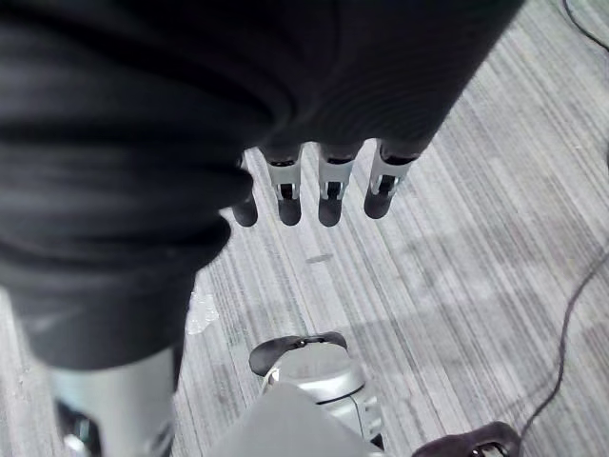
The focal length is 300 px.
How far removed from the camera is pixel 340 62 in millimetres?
67

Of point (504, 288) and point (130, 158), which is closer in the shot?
point (130, 158)

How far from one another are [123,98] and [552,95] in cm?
89.4

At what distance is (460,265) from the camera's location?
596 mm

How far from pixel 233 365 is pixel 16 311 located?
1.903ft

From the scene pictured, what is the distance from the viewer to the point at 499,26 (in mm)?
65

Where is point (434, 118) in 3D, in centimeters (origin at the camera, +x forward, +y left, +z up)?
(9.6, -4.6, 4.0)

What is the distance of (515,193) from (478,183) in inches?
2.89

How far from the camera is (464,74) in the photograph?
7.7 centimetres

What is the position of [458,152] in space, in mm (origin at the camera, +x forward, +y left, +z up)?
(643, -360, 194)

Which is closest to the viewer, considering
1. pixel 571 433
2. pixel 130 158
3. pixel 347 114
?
pixel 130 158

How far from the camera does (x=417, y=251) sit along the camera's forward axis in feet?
1.997

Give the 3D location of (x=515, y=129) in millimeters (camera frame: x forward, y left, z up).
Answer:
(639, -480, 242)

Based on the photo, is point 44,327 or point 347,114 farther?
point 347,114

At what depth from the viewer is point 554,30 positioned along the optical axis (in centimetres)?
67.3

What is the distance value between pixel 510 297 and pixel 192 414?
65.2 cm

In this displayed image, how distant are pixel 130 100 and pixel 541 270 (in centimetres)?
74.0

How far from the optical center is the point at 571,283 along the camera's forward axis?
56.7 centimetres

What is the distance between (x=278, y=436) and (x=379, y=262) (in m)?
0.471

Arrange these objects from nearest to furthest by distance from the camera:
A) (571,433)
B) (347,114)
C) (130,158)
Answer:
(130,158) → (347,114) → (571,433)

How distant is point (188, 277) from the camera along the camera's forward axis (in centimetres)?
7.3

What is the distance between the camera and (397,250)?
0.613 metres

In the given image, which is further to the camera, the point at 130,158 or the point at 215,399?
the point at 215,399
